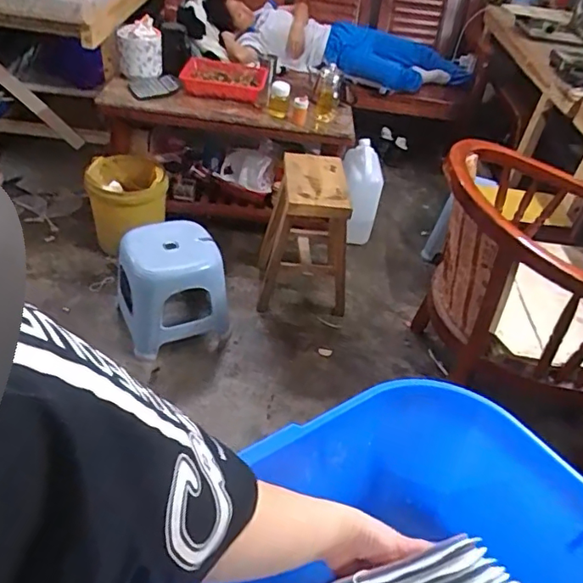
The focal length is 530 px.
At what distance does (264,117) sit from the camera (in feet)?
5.94

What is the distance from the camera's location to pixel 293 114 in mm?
1828

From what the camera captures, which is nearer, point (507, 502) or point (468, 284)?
point (507, 502)

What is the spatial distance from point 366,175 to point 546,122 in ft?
2.31

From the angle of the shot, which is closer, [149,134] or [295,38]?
[149,134]

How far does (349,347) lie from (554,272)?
821 mm

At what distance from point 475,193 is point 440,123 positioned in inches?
64.09

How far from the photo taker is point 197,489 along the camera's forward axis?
0.963ft

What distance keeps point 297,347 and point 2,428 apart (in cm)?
156.2

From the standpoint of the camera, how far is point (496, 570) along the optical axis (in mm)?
480

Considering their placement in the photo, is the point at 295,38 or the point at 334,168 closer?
the point at 334,168

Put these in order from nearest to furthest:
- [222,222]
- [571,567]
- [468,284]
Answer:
[571,567] → [468,284] → [222,222]

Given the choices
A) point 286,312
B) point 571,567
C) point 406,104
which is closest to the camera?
point 571,567

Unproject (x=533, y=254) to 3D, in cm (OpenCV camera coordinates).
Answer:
(47.8, -7.4, 103.8)

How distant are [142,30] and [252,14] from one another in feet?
2.95

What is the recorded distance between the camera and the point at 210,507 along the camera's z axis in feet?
1.00

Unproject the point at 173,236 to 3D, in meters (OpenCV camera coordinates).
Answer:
(-0.345, -0.162, 1.548)

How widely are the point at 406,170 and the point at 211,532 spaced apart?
253.6 centimetres

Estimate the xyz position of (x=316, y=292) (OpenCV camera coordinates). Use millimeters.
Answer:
(91, 3, 1870)

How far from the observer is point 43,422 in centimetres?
18.8

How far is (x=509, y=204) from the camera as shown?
1726 mm

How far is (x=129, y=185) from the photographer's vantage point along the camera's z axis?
1855mm

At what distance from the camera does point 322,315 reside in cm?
182.8
